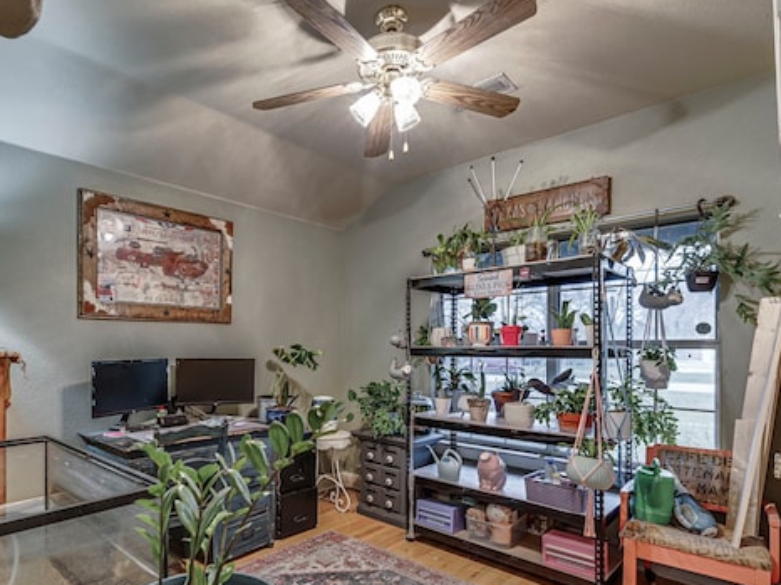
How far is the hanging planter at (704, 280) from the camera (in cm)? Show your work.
Opposite edges: (685, 279), (718, 279)
Actual size ≈ 17.6 cm
Size in the image = 718 − 685 = 33 px
Focal length ≈ 460 px
Distance = focal length × actual size / size in the image = 460 × 17.6 / 33 = 245.3 cm
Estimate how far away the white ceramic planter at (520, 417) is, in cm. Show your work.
Opposite edges: (502, 417), (534, 417)
Actual size ≈ 18.4 cm
Size in the image = 534 − 502 = 32 px
Distance = focal length × actual size / size in the image = 460 × 18.4 / 32 = 264.5 cm
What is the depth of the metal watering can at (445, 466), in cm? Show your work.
Opposite edges: (446, 447), (446, 481)
Actual size ≈ 22.5 cm
Size in the image = 481 − 447 = 34 px
Distance = focal length × actual size / size in the image = 460 × 22.5 / 34 = 304.4 cm
